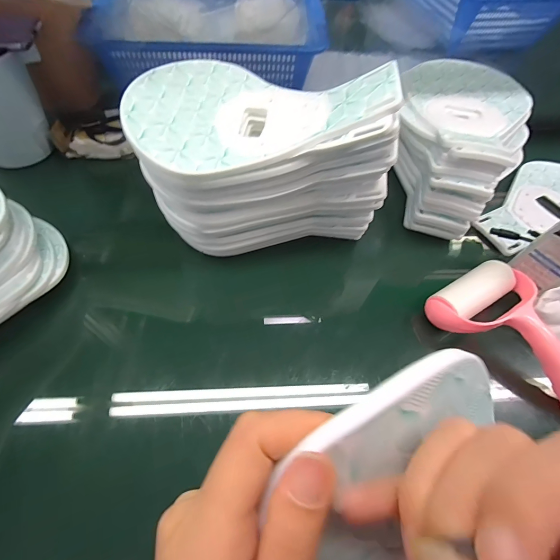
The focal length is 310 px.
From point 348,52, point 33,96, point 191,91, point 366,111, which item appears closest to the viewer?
point 366,111

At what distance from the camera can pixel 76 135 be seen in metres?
0.494

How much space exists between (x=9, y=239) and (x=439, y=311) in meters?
0.472

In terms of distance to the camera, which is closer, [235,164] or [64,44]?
[235,164]

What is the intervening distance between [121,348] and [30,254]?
0.893 meters

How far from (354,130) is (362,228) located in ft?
0.488

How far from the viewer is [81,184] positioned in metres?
0.670

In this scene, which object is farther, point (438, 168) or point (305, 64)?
point (305, 64)

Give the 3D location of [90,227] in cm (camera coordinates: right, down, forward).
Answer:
(-43.7, -12.0, 71.6)

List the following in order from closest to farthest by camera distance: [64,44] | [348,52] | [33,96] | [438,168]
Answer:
[438,168], [33,96], [64,44], [348,52]

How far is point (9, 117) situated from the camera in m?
0.434

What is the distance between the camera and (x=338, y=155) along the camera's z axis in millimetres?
295

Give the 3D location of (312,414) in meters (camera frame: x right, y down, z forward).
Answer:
(0.012, 0.049, 0.114)

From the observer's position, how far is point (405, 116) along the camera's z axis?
44.4cm

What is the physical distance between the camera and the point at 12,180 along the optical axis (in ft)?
1.776

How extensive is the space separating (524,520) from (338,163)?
0.287 metres

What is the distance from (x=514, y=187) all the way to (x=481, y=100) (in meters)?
0.146

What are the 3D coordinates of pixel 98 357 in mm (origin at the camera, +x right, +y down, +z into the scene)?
(-641, 275, 1093)

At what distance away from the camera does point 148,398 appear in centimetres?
103.3

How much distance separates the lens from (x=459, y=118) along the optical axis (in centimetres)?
44.0

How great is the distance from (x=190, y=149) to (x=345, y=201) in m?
0.171

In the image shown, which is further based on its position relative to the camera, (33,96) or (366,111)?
(33,96)

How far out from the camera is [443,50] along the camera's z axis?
2.411ft
